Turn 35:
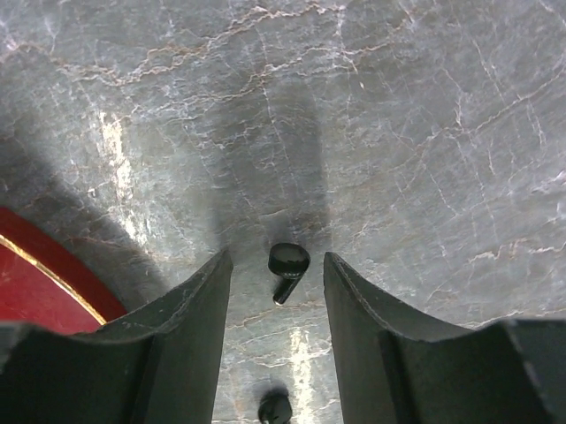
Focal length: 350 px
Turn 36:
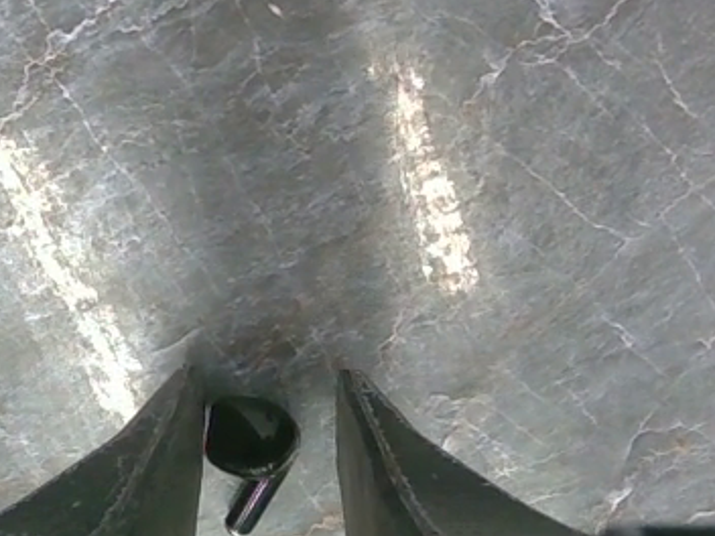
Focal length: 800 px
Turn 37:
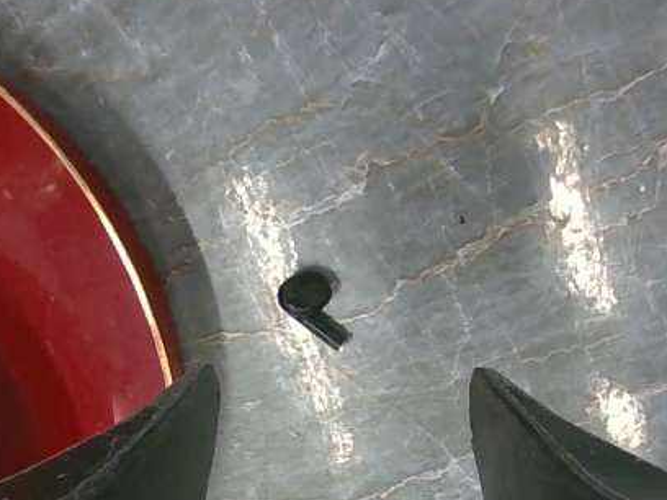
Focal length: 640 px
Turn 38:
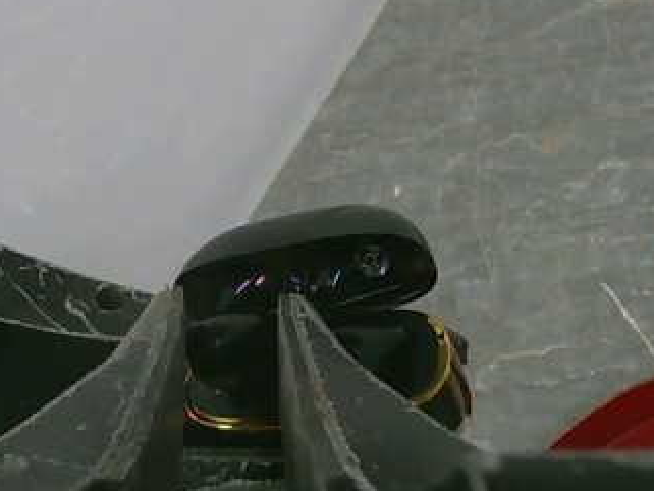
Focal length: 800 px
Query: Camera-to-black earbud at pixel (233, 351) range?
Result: ~14.7 cm.
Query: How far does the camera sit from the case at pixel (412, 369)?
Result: ~14.6 cm.
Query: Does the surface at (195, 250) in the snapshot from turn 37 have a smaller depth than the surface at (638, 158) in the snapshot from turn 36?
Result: No.
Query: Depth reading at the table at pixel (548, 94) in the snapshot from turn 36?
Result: ~13.9 cm.
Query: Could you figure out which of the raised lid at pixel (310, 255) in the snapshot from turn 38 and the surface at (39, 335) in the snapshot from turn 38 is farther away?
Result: The surface at (39, 335) in the snapshot from turn 38.
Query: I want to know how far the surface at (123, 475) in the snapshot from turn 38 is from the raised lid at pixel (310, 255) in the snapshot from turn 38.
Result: ~8.0 cm.
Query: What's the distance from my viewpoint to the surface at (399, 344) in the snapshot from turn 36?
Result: ~15.1 cm.
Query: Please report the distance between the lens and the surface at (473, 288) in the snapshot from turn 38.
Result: ~57.5 cm.
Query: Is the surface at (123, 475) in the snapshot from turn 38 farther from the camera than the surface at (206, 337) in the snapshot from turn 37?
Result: No.
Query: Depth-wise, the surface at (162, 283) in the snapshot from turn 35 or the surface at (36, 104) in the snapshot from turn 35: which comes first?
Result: The surface at (36, 104) in the snapshot from turn 35.
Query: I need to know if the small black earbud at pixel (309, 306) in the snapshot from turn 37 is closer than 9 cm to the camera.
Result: No.
